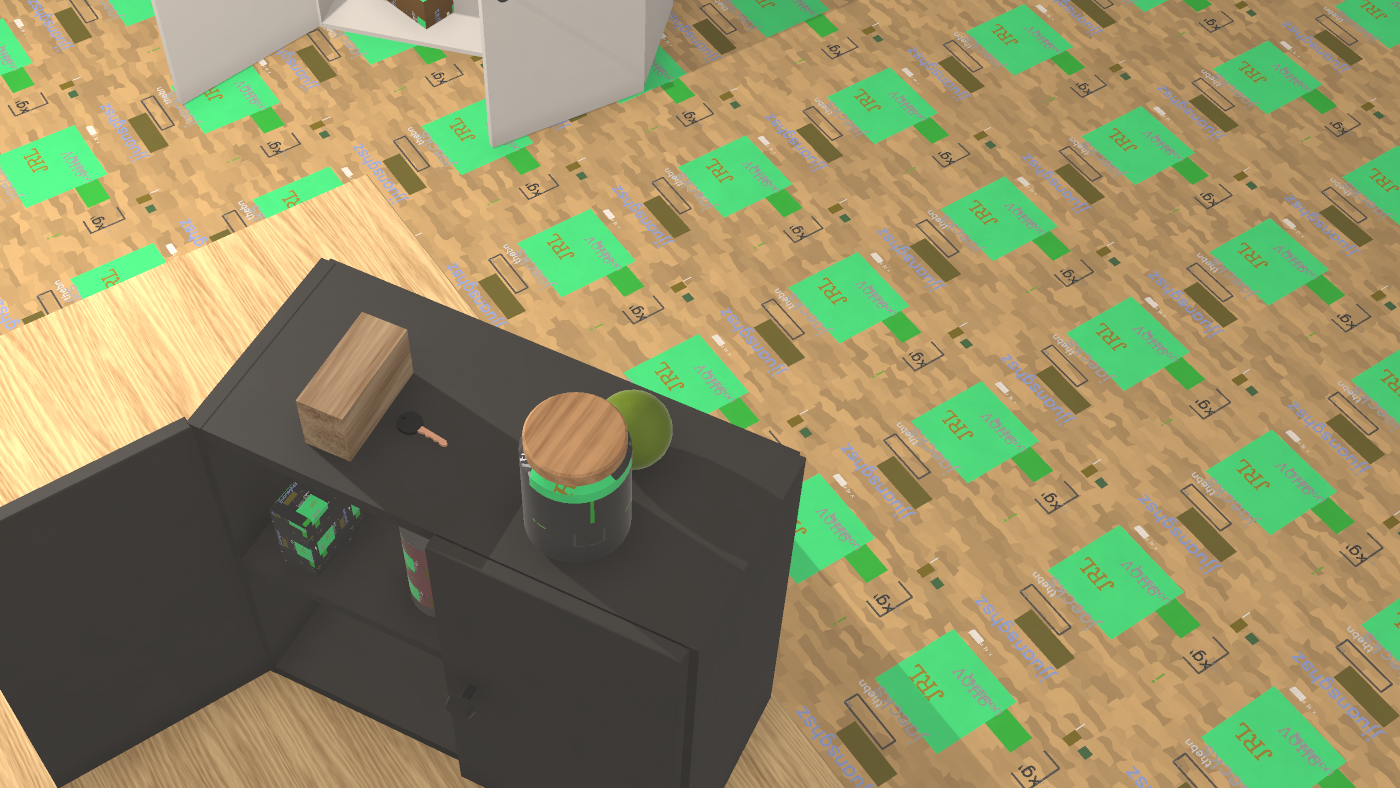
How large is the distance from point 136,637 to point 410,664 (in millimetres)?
296

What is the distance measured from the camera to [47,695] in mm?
1675

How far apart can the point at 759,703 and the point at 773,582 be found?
249mm

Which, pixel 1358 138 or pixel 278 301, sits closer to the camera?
pixel 278 301

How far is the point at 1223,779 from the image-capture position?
255.9 cm

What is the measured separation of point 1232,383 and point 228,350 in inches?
65.77

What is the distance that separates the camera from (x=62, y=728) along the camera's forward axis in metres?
1.73

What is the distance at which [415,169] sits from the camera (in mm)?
3207

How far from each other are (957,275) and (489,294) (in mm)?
800

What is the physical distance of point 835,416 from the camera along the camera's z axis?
291.6 centimetres

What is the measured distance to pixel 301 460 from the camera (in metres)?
1.52

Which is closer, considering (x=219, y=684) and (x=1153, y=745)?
(x=219, y=684)

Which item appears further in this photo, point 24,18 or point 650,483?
point 24,18

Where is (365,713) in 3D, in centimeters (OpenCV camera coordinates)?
(-34.3, 32.7, 185.3)

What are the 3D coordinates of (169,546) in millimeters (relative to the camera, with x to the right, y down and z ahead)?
(-478, 137, 1630)

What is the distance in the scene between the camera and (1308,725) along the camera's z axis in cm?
261.5

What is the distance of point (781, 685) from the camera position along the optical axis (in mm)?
2622

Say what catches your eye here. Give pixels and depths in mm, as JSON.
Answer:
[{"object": "block", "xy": [355, 386], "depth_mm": 1491}, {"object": "jar", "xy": [576, 477], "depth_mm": 1369}]
